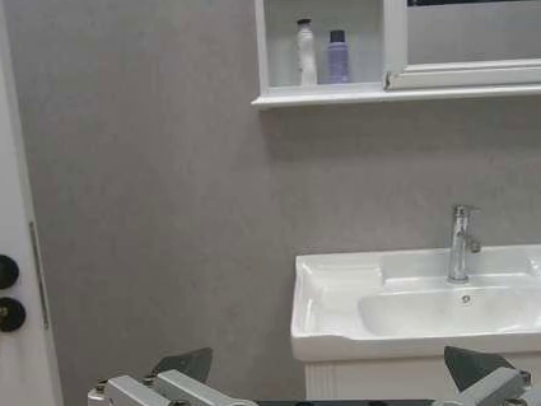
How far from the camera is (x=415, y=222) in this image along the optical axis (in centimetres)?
110.0

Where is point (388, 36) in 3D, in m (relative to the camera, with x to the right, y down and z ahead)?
(0.254, -0.355, 0.961)

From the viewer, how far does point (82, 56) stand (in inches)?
42.79

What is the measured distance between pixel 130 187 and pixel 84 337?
0.428m

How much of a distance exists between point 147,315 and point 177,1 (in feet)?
2.529

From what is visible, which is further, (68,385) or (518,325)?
(68,385)

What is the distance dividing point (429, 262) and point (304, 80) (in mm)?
540

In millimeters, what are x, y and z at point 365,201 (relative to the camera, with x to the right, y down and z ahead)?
(239, -2, 1098)

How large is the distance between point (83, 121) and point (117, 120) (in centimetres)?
8.4

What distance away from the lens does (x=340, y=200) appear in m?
1.100

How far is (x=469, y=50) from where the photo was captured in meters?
0.991

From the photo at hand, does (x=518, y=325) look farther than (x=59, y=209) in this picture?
No

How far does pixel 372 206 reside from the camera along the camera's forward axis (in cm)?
109.9

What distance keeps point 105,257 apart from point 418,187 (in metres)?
0.812

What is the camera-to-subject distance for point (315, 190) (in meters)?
1.099

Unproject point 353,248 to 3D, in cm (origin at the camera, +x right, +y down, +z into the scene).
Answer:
(21.1, 11.7, 111.2)

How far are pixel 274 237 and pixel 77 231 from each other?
0.501 m

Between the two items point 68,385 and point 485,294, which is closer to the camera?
point 485,294

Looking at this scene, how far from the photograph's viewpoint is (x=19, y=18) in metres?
1.083

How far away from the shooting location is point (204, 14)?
3.491ft

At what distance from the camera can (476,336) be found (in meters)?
0.682
